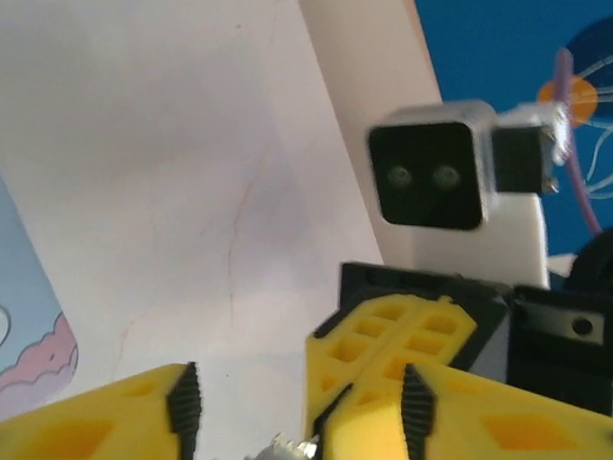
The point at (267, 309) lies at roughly 0.426 metres from the camera.
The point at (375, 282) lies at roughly 0.189 metres from the camera.
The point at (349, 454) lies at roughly 0.114 metres from the camera.
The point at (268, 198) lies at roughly 0.457 metres from the camera.
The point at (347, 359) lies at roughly 0.141 metres from the camera.
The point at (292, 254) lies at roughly 0.475 metres from the camera.
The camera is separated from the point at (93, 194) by 0.293 metres.
